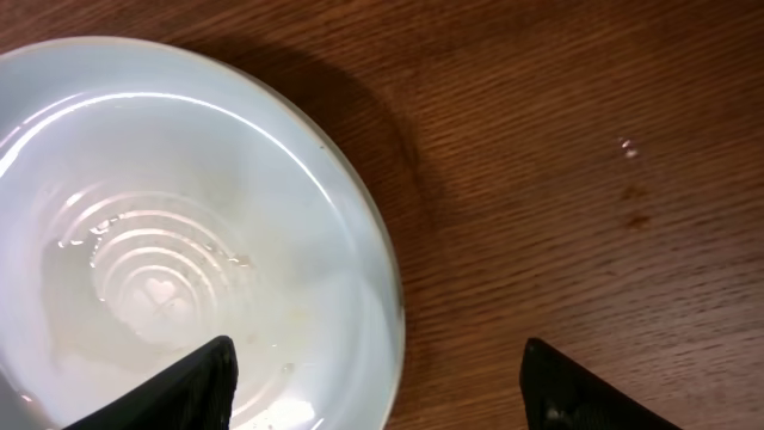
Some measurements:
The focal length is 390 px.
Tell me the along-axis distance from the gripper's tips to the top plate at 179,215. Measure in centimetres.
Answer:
6.0
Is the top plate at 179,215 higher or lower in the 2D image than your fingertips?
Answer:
Higher.
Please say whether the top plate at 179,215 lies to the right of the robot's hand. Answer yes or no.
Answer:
No.
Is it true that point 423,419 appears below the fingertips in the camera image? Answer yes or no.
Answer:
Yes.
